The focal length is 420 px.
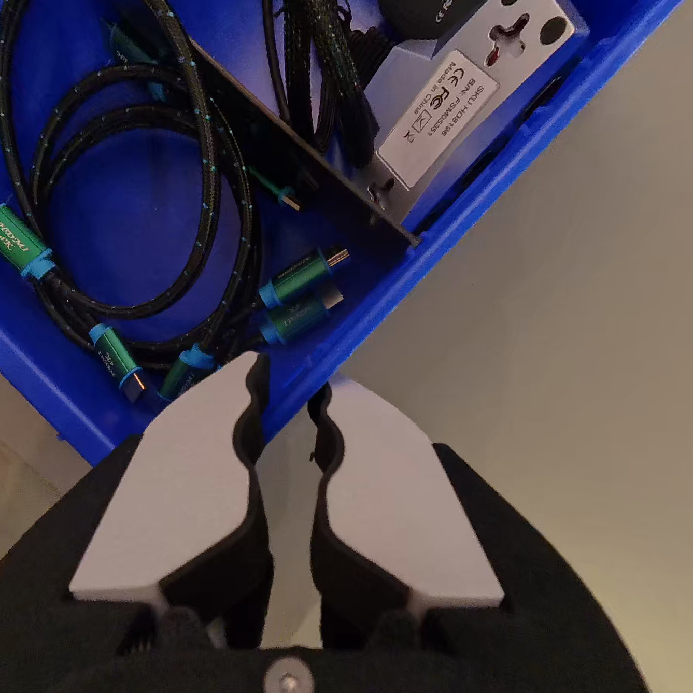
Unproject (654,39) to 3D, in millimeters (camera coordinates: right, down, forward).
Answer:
(129, -129, 223)

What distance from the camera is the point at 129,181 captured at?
0.209 metres

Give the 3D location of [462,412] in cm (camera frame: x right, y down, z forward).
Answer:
(5.3, 3.5, 21.1)

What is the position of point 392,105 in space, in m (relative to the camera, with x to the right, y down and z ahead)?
(0.014, -0.086, 0.172)

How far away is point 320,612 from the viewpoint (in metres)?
0.203

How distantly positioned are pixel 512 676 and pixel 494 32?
177 millimetres

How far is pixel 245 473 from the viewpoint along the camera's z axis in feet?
0.257

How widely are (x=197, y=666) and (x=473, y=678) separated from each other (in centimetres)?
3.3

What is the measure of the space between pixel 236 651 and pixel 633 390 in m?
0.217

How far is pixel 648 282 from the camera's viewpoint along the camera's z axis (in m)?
0.215

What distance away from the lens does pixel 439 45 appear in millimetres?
165

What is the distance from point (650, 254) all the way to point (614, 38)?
118mm

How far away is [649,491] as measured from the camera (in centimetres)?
20.7

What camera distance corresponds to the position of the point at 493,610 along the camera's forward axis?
61mm

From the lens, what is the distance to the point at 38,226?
181 mm

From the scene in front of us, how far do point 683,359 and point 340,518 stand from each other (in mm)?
205

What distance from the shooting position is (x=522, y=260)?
21.7 centimetres
